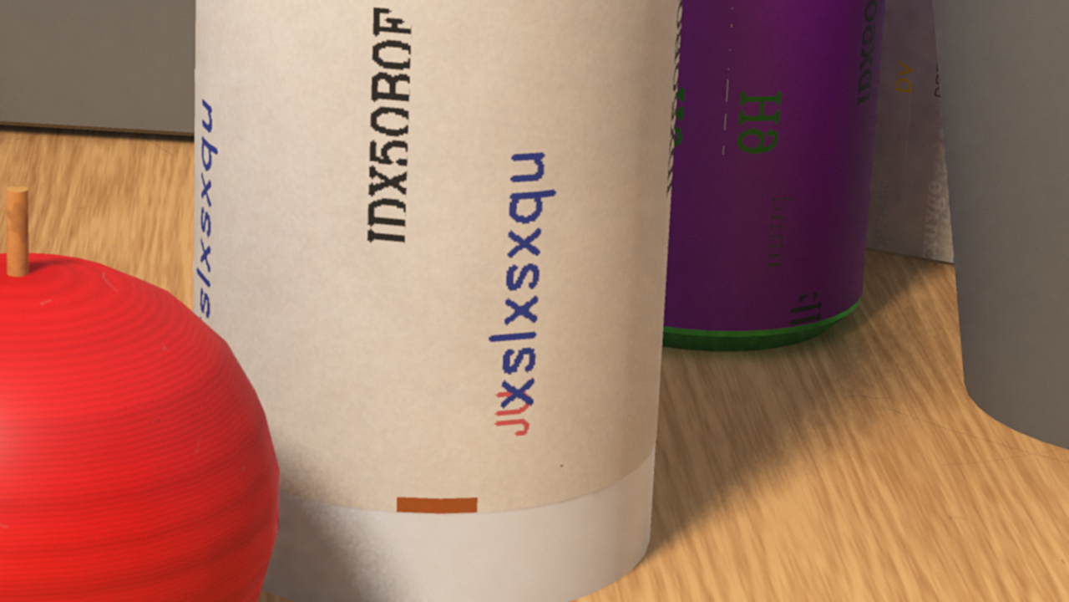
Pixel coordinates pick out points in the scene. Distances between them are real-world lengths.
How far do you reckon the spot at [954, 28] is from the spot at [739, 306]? 6.2 centimeters
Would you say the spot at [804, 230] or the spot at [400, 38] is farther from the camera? The spot at [804, 230]
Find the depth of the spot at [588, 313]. 41.4 centimeters
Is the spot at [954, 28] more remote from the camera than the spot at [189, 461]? Yes
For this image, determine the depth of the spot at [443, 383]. 40.9 centimeters
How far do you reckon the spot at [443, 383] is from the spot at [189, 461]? 5.7 centimeters
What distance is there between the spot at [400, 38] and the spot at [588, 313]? 4.6 centimeters
